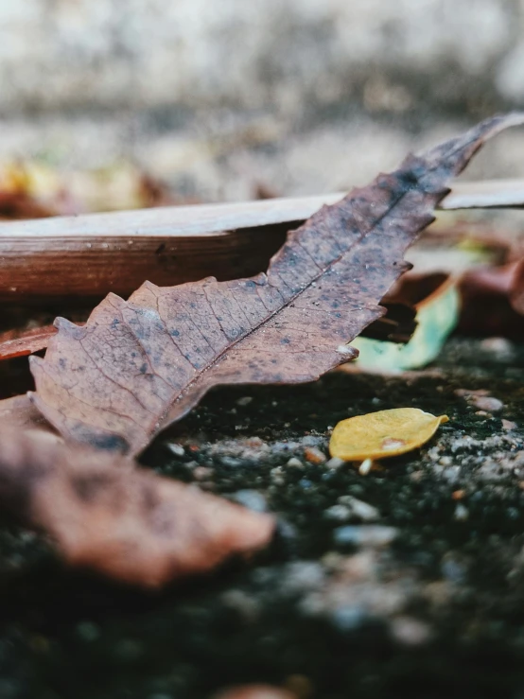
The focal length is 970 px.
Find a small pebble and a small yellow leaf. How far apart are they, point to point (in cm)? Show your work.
Small pebble: at (365, 535), depth: about 10.3 cm
Small yellow leaf: at (383, 433), depth: about 12.3 cm
Offset in the image plane: about 1.0 cm
Depth offset = 12.3 - 10.3 = 2.0 cm
Straight-line distance = sqrt(offset in the image plane^2 + depth offset^2) = sqrt(1.0^2 + 2.0^2) = 2.2 cm
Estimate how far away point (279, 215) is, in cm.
15.4
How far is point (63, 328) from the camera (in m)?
0.12
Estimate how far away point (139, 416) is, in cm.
11.3
